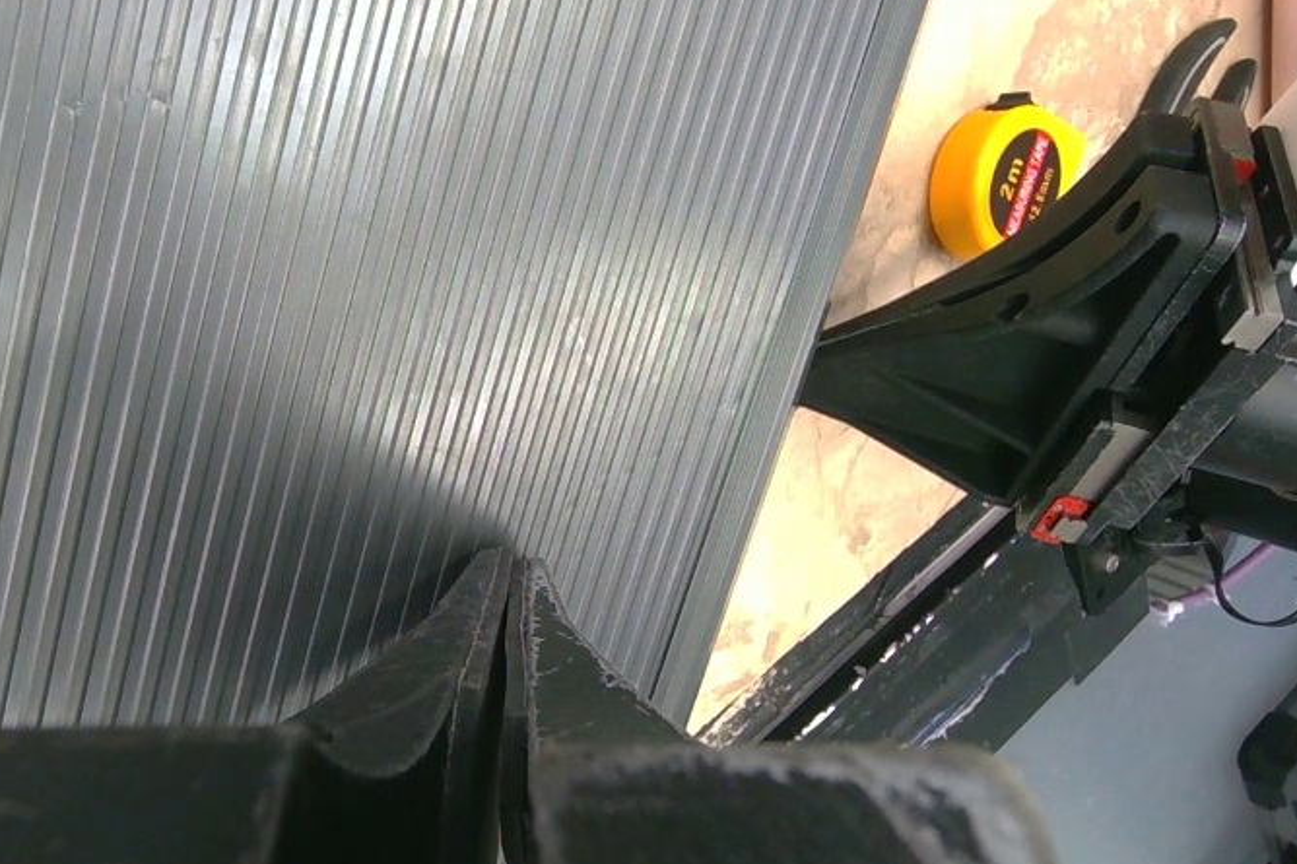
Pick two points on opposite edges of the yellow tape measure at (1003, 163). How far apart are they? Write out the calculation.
Actual size ≈ 5.9 cm
Edge pixels: (931, 231), (1056, 115)
Apparent size = √((1056 - 931)² + (231 - 115)²) = 171 px
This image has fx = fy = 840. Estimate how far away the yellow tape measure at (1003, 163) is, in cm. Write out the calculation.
Distance from the camera = focal length · actual size / apparent size = 840 · 5.9 / 171 = 29.0 cm
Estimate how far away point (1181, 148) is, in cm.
19.2
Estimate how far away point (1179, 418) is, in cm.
19.1
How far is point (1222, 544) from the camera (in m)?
0.482
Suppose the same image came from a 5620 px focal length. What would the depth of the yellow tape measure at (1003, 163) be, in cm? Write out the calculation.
Distance from the camera = focal length · actual size / apparent size = 5620 · 5.9 / 171 = 193.9 cm
